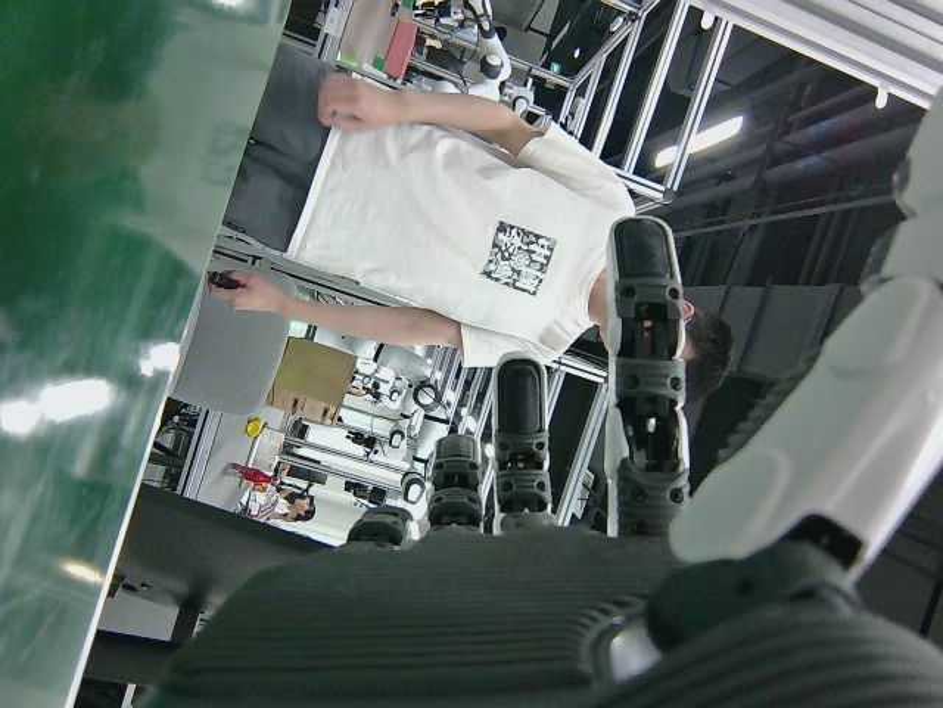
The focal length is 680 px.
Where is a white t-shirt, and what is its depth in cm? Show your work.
Position in the image: (486, 236)
Edge pixels: (317, 174), (597, 277)
Span in the image = √((597 − 317)² + (277 − 174)²) = 298 px
Physical span ≈ 53.9 cm
Distance = focal length × physical span / span in the image = 680 × 53.9 / 298 = 123.0 cm
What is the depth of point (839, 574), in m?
0.072
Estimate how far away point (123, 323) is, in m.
0.176
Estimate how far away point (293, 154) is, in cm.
117.4
